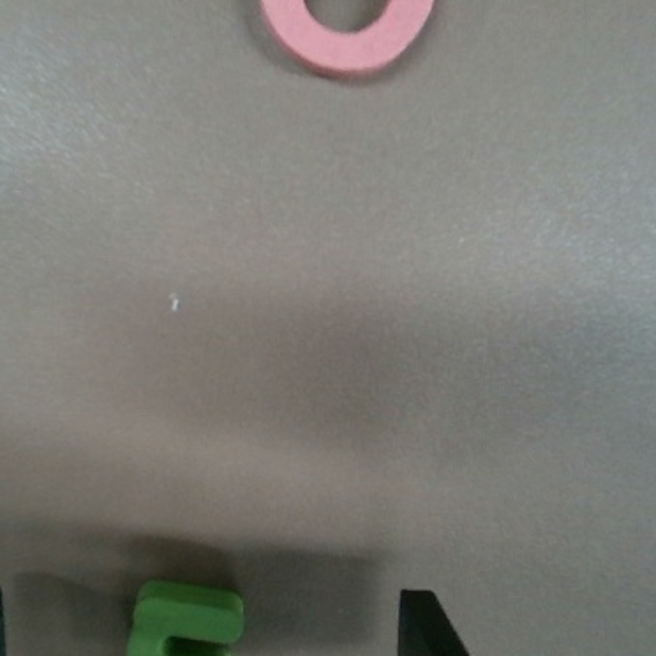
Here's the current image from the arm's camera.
Query: To get the pink letter @ (353, 2) sliding toward the green letter @ (187, 637), which side of it do I hit, left or right, camera view?
Result: Right
Query: If you traced a finger across the picture starting from its right side, would it hit the green letter @ (187, 637) after the pink letter @ (353, 2)?
Result: Yes
